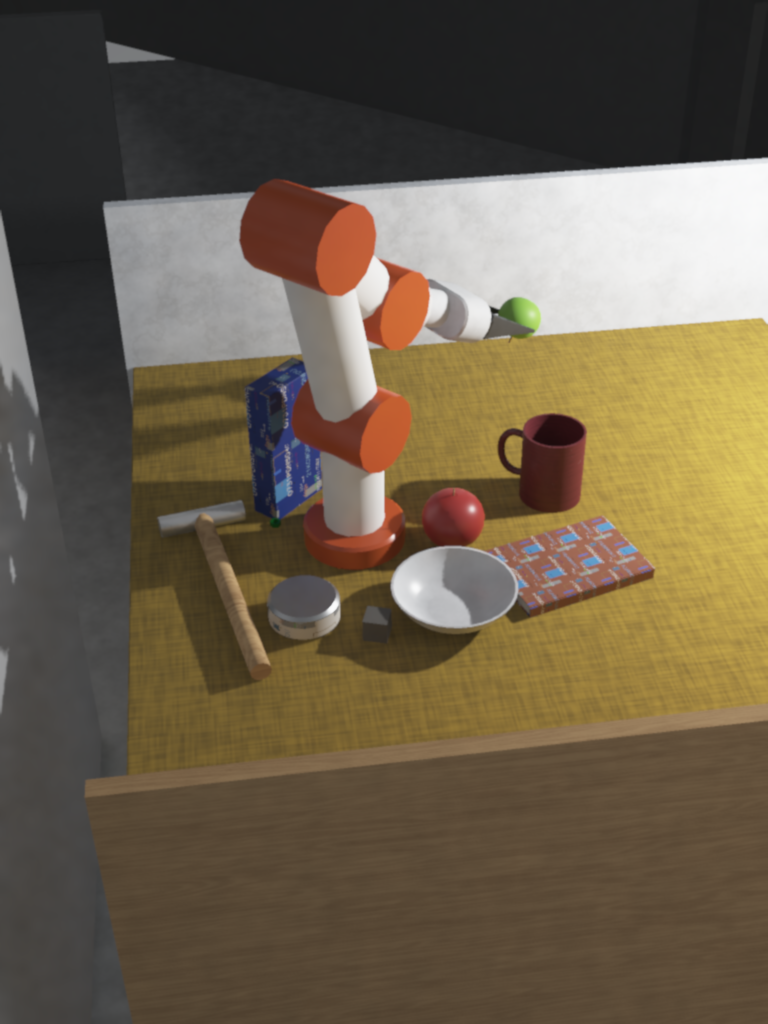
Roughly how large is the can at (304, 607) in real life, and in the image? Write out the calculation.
True size ≈ 8.3 cm
Endpoints: (268, 607), (339, 607)
Size in the image = 339 − 268 = 71 px
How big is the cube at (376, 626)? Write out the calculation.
True size ≈ 3.9 cm
Endpoints: (374, 641), (379, 607)
Size in the image = √((379 − 374)² + (641 − 607)²) = 34 px
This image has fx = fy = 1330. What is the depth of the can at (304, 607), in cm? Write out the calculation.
Distance from the camera = focal length × true size ÷ size in the image = 1330 × 8.3 ÷ 71 = 155.5 cm
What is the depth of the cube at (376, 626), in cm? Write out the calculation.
Distance from the camera = focal length × true size ÷ size in the image = 1330 × 3.9 ÷ 34 = 152.6 cm
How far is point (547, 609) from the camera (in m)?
1.59
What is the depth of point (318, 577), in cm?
159.9
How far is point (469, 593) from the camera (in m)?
1.62
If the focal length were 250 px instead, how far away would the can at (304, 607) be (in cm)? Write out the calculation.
Distance from the camera = focal length × true size ÷ size in the image = 250 × 8.3 ÷ 71 = 29.2 cm
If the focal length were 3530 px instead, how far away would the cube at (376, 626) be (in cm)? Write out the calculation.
Distance from the camera = focal length × true size ÷ size in the image = 3530 × 3.9 ÷ 34 = 404.9 cm
